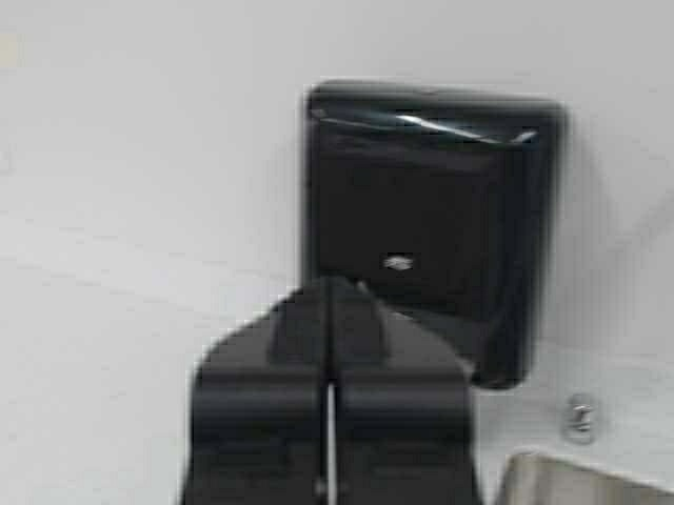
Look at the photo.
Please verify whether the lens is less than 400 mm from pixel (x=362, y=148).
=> No
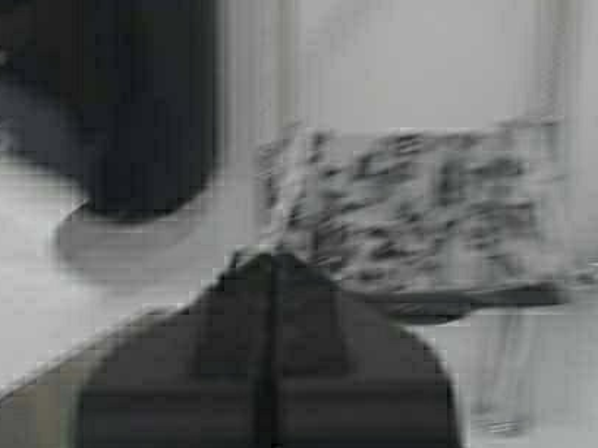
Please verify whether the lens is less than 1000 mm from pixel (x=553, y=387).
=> Yes
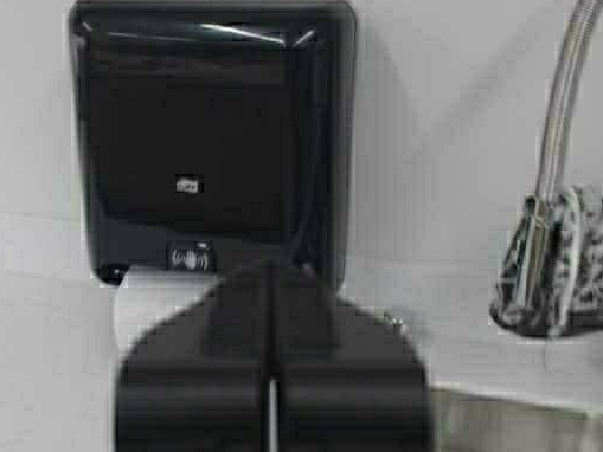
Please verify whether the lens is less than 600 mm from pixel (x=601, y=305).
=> No
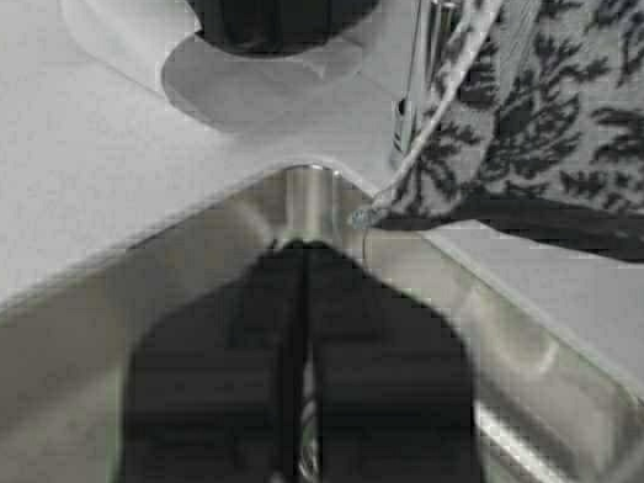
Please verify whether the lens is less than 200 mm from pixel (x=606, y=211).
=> No
